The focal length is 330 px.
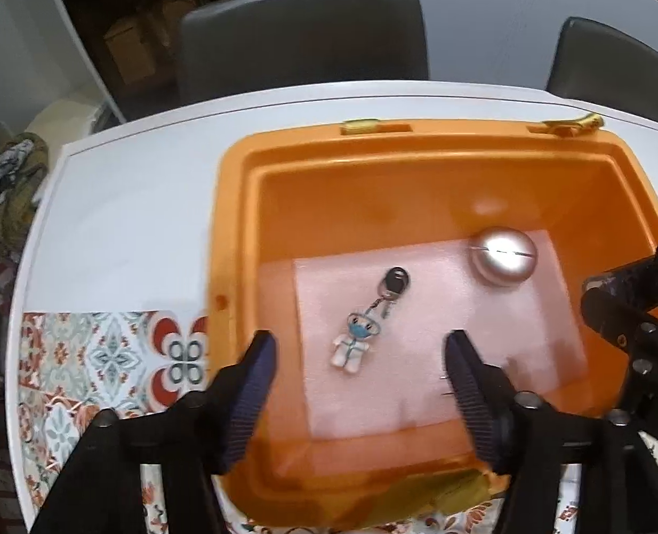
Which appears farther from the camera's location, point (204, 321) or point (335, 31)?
point (335, 31)

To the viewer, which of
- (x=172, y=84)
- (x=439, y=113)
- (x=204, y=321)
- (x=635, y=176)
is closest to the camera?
(x=635, y=176)

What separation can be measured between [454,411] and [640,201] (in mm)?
221

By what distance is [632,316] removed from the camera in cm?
8.7

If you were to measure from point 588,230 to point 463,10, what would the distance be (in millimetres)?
705

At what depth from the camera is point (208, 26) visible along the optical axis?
0.350 m

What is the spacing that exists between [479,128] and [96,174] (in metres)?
0.480

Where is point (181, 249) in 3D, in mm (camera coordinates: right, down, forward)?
(-154, -17, 317)

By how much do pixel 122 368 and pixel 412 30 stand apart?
56.6 centimetres

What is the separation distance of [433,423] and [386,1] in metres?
0.513

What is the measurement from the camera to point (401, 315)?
26.5 cm

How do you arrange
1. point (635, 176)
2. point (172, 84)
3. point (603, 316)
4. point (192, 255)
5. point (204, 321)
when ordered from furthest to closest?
point (172, 84), point (192, 255), point (204, 321), point (635, 176), point (603, 316)

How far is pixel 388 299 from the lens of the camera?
268 mm

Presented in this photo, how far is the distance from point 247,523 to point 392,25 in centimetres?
61.4

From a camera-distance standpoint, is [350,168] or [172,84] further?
[172,84]

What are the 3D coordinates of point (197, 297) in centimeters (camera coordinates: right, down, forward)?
(-12.6, 3.0, 29.6)

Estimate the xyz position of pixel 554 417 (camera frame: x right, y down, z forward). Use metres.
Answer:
(0.056, 0.039, 0.062)

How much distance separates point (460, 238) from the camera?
278mm

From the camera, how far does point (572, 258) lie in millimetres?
245

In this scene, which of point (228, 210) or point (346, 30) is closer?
point (228, 210)

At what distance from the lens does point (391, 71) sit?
1.408 feet

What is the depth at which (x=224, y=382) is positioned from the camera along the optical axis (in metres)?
0.088

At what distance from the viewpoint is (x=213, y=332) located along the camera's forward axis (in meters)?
0.133
